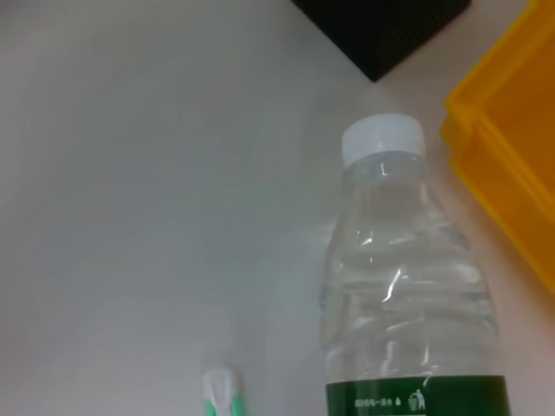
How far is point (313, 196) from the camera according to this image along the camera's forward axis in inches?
10.17

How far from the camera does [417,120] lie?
0.268 metres

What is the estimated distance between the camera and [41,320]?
24.6cm

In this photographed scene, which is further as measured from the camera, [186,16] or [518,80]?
[186,16]

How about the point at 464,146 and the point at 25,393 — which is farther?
the point at 25,393

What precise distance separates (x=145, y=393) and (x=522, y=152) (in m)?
0.208

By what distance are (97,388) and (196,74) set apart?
0.530 feet

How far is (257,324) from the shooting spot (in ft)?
0.793

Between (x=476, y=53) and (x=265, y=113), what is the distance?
115 mm

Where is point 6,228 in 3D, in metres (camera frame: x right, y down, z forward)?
(-0.135, 0.009, 0.259)

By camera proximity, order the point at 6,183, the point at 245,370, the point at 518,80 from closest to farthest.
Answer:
the point at 518,80
the point at 245,370
the point at 6,183

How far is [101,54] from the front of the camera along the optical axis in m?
0.283

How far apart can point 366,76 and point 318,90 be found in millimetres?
26

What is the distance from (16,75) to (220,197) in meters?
0.130

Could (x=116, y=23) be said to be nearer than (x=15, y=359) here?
No

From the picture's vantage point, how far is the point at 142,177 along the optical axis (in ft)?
0.865

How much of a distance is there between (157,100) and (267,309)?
0.402ft

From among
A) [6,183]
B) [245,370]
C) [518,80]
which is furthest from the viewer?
[6,183]

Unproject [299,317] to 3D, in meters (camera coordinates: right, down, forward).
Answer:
(0.007, 0.050, 0.242)

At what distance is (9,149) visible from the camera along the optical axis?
10.62 inches

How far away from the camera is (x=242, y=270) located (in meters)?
0.249

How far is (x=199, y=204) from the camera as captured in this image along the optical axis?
0.259 metres

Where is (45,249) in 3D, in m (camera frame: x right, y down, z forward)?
(-0.114, 0.019, 0.255)
